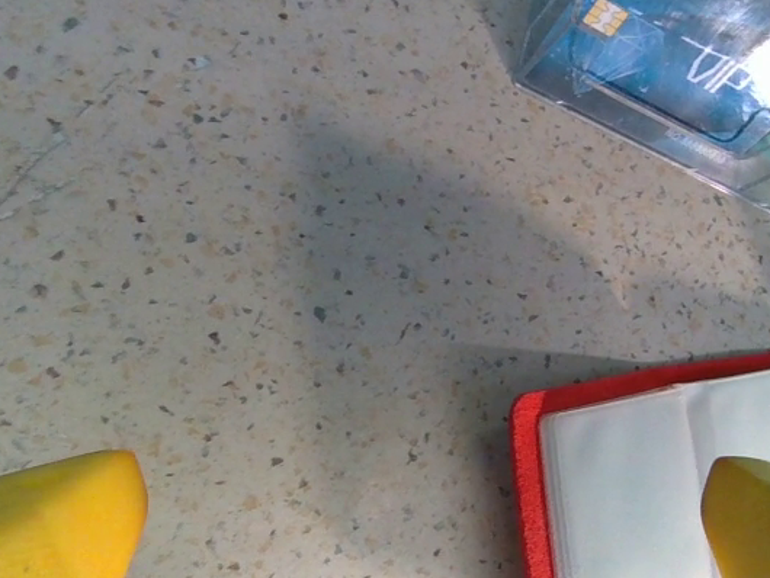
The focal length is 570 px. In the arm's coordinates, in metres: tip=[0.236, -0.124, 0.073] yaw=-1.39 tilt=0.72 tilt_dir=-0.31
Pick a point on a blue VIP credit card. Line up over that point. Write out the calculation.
Blue VIP credit card: at (673, 32)
Where the gripper would land: (332, 438)
Offset right in the picture ≈ 0.093 m
Offset up in the picture ≈ 0.119 m
Picture right, in the arm's axes = (cos(yaw), sin(yaw)) = (cos(-1.39), sin(-1.39)) = (0.180, -0.984)
Picture up, in the arm's axes = (-sin(yaw), cos(yaw)) = (0.984, 0.180)
Move = offset right × picture right + offset up × picture up = 0.093 × (0.180, -0.984) + 0.119 × (0.984, 0.180) = (0.134, -0.070) m
New position = tip + move = (0.236, -0.124) + (0.134, -0.070) = (0.370, -0.194) m
Length of the move = √(0.134² + (-0.070)²) = 0.151 m
Lined up to begin with (within 0.02 m)? 0.151 ≥ 0.02, so no
